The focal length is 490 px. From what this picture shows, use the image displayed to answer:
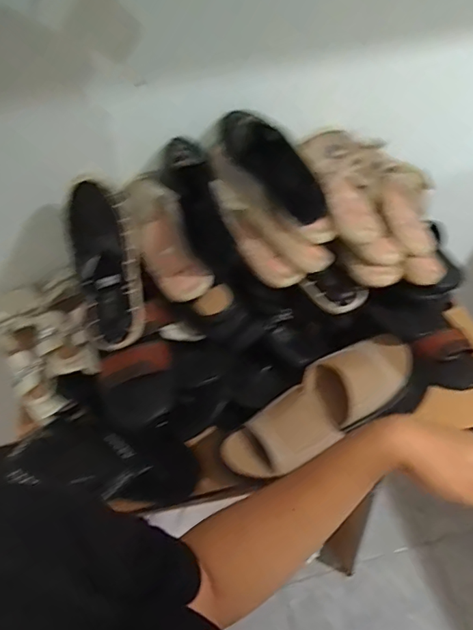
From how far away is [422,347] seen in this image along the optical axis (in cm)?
78.2

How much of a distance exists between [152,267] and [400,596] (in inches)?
42.04

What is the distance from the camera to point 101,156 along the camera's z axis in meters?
0.76

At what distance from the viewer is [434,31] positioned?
856mm

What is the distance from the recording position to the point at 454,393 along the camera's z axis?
2.498 ft

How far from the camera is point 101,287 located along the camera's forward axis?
24.70 inches

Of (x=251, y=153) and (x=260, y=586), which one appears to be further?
(x=251, y=153)

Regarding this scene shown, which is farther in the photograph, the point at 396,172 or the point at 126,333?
the point at 396,172

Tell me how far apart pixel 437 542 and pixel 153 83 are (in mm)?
1313

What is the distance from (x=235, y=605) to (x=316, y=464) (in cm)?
12.7

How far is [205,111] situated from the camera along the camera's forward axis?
80.4cm

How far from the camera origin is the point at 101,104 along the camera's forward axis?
0.68 meters

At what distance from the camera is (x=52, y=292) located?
0.79 metres

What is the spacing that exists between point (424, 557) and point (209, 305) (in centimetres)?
108.3

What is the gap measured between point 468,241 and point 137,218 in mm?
779

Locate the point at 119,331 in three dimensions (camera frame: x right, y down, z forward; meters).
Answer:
(-0.145, 0.021, 0.608)

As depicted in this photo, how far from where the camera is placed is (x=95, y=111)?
680 millimetres

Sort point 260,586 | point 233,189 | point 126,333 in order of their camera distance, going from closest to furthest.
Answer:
1. point 260,586
2. point 126,333
3. point 233,189

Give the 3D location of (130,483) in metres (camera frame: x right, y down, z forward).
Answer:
(-0.141, 0.225, 0.657)

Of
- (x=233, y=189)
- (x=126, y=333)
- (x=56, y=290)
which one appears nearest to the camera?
(x=126, y=333)

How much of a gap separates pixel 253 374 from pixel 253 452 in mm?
116

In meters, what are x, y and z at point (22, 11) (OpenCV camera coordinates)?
(-0.260, -0.369, 0.600)

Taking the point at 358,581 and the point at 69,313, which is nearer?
the point at 69,313
